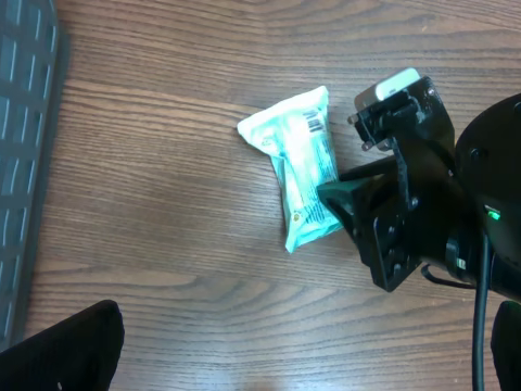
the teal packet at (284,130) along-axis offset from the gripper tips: 23 cm.
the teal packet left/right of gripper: Left.
